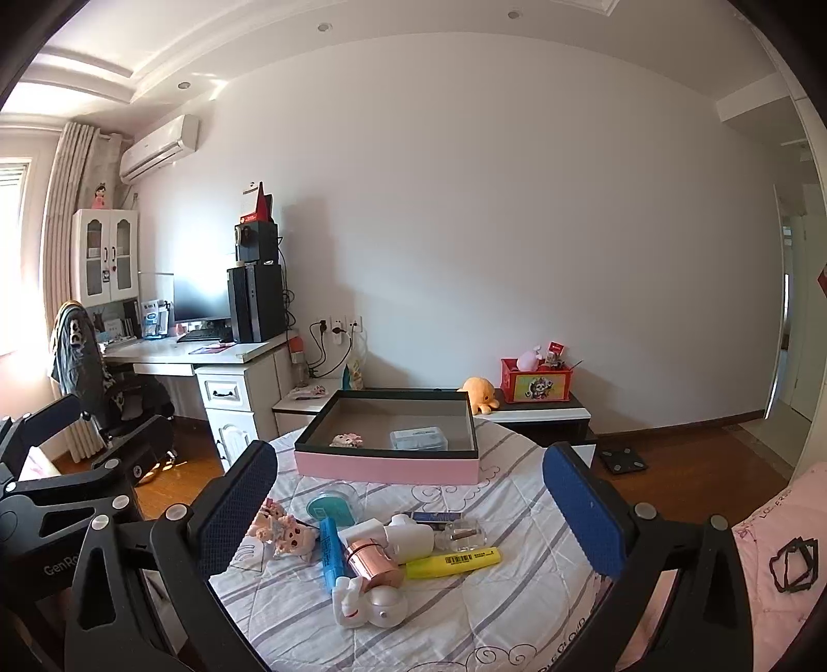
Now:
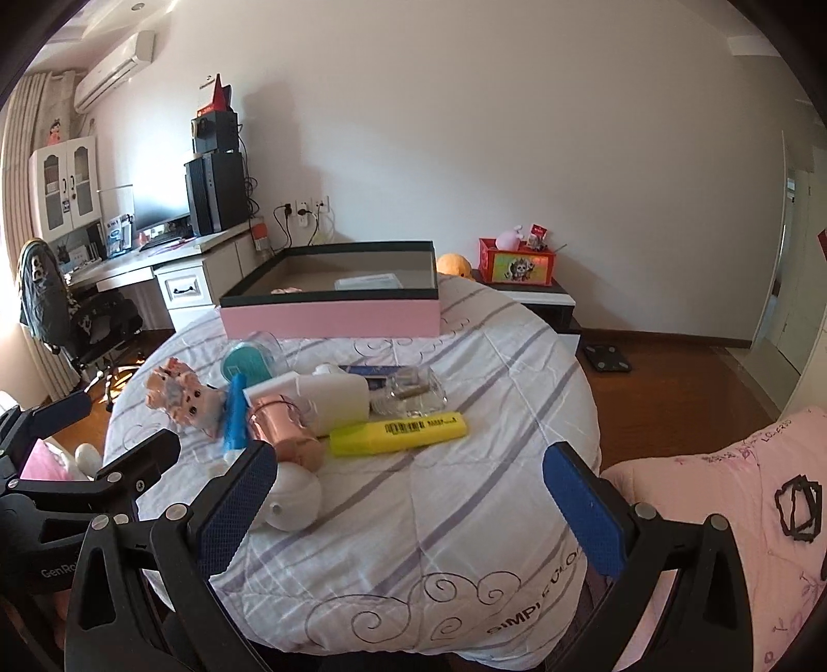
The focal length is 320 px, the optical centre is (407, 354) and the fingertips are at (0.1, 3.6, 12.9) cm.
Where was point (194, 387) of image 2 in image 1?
[295, 526]
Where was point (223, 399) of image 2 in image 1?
[316, 535]
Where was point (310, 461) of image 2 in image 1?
[394, 582]
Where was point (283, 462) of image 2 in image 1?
[380, 586]
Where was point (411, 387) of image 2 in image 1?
[461, 530]
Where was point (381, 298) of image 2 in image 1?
[432, 457]
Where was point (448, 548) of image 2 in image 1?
[490, 632]
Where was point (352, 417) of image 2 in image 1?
[422, 553]
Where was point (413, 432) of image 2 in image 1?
[464, 562]
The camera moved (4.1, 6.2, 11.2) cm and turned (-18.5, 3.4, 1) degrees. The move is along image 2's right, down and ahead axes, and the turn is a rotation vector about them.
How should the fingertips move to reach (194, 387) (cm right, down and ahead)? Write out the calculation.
Same point in image 1: (295, 526)
Lens distortion: too large to triangulate
Depth by eye ≈ 23.4 cm
Right of the camera ≈ -18.7 cm
Down from the camera ≈ 2.9 cm
From the fingertips = (right, down, depth) − fingertips = (-18.7, 2.9, 23.4) − (0.1, 3.6, 12.9) = (-18.8, -0.7, 10.5) cm
Between the fingers? no
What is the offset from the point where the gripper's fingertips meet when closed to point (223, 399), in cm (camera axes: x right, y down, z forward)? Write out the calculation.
Same point in image 1: (316, 535)
Lens distortion: too large to triangulate
Depth by eye ≈ 25.0 cm
Right of the camera ≈ -16.6 cm
Down from the camera ≈ 4.0 cm
From the fingertips = (right, down, depth) − fingertips = (-16.6, 4.0, 25.0) − (0.1, 3.6, 12.9) = (-16.7, 0.4, 12.1) cm
Between the fingers? no
